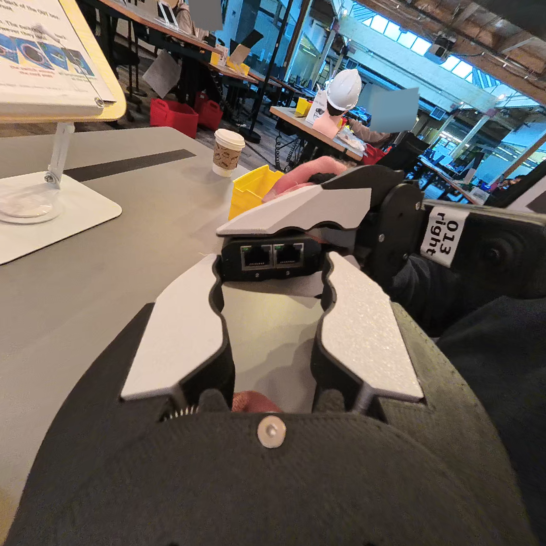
(1) Find the depth of the spot at (x=449, y=523). Answer in a sentence.
Solution: The estimated depth of the spot at (x=449, y=523) from the camera is 3.8 centimetres.
(2) Distance from camera to the spot at (x=395, y=155): does it exceed 100 centimetres? Return a boolean.
Solution: True
(3) Please tell me the depth of the spot at (x=192, y=153) as seen from the camera. Answer in a sentence.
Solution: Seen from the camera, the spot at (x=192, y=153) lies at a depth of 76.4 centimetres.
(4) farther from camera: the spot at (x=112, y=383) or the spot at (x=241, y=206)? Answer in a sentence.
Solution: Looking at the spot at (x=112, y=383) and the spot at (x=241, y=206), the one further back is the spot at (x=241, y=206).
(5) How far away from the viewer does the spot at (x=192, y=47) sit? Answer in a sentence.
Solution: The distance from the camera to the spot at (x=192, y=47) is 228.3 centimetres.
